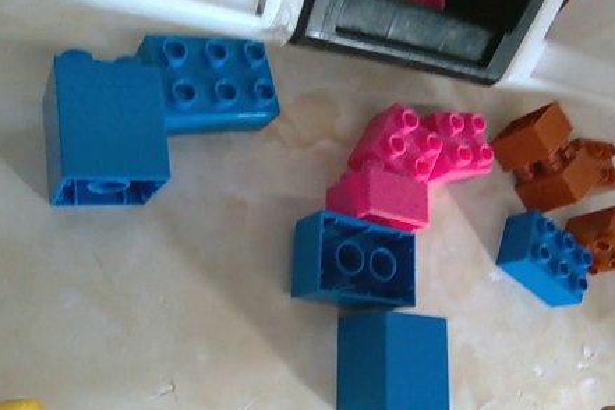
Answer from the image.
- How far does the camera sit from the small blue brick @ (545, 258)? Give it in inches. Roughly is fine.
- Its depth is about 11in.
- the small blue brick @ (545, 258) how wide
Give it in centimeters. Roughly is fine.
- 4cm or so.
